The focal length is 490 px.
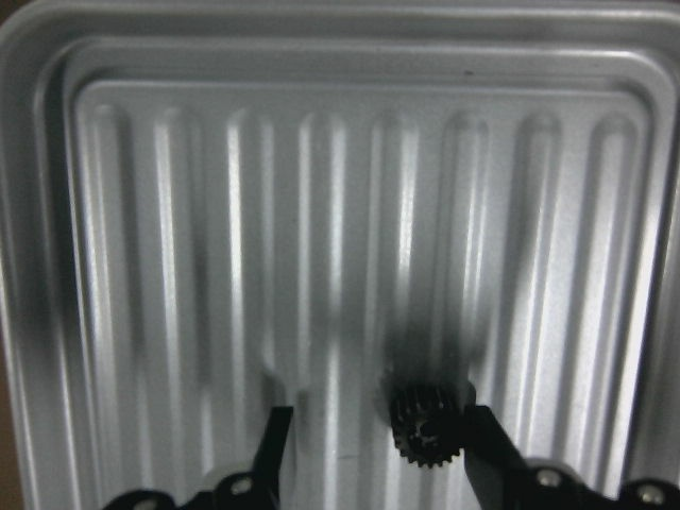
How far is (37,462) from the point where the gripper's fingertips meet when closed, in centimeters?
11.3

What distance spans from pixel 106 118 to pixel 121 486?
0.388 ft

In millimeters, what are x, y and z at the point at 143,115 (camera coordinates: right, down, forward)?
(-56, -40, 140)

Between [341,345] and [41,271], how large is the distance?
0.093 m

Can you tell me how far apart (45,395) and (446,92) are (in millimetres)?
154

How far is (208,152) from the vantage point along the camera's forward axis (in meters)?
0.141

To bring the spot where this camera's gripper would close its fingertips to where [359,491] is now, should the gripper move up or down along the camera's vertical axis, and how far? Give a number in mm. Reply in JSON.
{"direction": "down", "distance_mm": 19}

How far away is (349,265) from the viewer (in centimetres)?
14.6

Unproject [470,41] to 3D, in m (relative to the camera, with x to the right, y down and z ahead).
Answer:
(0.034, -0.057, 0.133)

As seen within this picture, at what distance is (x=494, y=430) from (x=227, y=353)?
0.081 m

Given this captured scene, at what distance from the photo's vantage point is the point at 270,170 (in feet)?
0.465

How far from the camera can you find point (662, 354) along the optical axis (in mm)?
148

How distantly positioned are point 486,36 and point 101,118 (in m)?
0.109

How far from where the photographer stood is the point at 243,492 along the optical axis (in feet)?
0.353

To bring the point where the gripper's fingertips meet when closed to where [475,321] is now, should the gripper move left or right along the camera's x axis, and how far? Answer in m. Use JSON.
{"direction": "right", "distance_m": 0.028}

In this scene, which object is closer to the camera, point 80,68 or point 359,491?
point 80,68

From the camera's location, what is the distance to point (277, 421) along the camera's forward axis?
14.4 centimetres

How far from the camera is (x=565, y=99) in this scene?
0.135m

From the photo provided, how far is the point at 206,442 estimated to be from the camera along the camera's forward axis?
0.522 ft

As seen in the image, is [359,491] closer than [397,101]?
No

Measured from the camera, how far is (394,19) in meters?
0.131

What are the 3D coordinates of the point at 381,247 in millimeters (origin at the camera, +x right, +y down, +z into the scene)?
(12, -2, 145)

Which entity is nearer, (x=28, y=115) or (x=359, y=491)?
(x=28, y=115)

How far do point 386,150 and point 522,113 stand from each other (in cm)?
3.9

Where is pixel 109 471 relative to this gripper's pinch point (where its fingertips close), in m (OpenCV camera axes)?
(-0.088, 0.014, 0.002)
